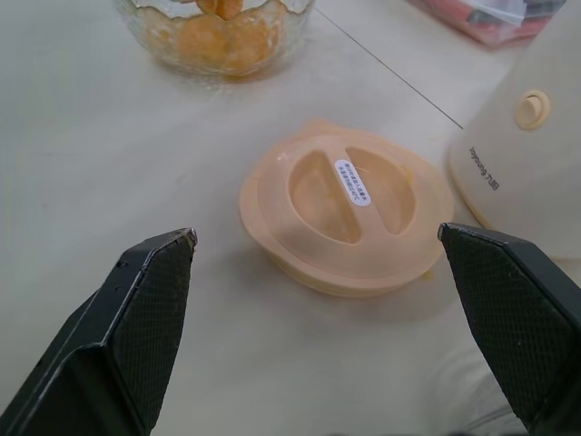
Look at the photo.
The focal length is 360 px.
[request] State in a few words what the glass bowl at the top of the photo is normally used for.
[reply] Holding or serving food
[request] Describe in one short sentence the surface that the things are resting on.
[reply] The things are resting on a smooth, whitish tabletop with a thin dark seam.
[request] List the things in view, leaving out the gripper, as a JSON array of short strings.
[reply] ["peach-coloured lid with a label", "glass bowl with orange contents", "cream-coloured container with a round button", "red and clear package"]
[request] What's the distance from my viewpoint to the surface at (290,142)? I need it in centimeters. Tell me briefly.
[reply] 26 cm.
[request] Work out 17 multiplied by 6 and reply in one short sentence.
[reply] 17 multiplied by 6 is 102.
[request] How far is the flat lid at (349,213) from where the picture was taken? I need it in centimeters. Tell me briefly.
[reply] That's 22 cm.
